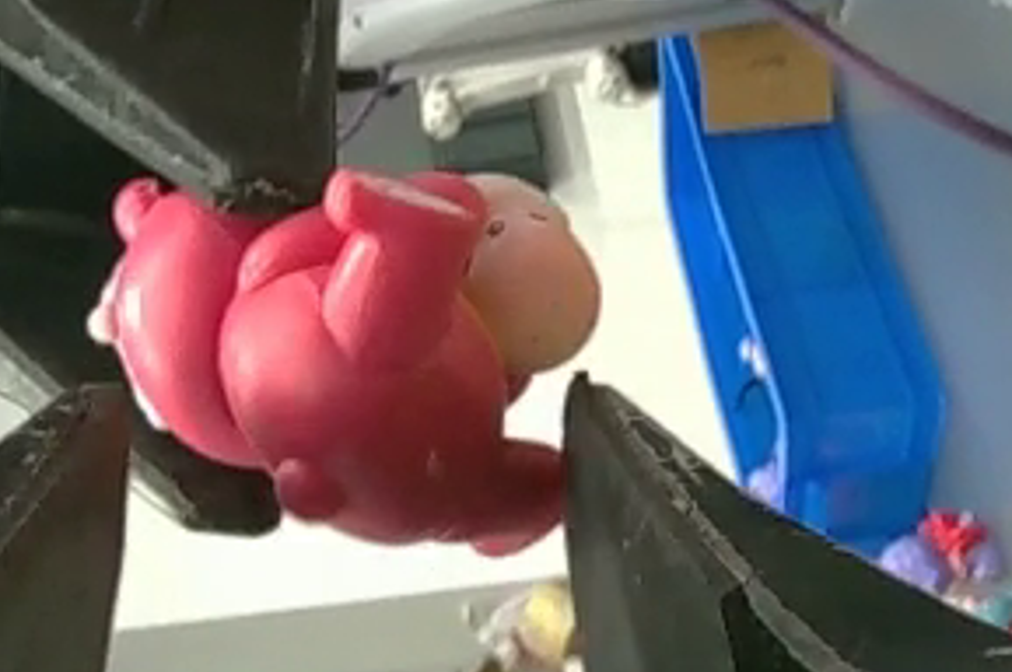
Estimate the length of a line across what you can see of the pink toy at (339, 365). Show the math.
Actual span ≈ 3.5 cm
Endpoints: (325, 522), (358, 173)
Apparent span = sqrt((358 - 325)^2 + (522 - 173)^2) = 351 px
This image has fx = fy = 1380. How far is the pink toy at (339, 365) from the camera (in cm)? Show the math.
Distance = focal length * actual span / apparent span = 1380 * 3.5 / 351 = 13.8 cm
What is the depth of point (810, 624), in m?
0.078
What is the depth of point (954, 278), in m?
0.652
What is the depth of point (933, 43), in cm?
63.7
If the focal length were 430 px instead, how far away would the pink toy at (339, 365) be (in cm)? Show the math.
Distance = focal length * actual span / apparent span = 430 * 3.5 / 351 = 4.3 cm
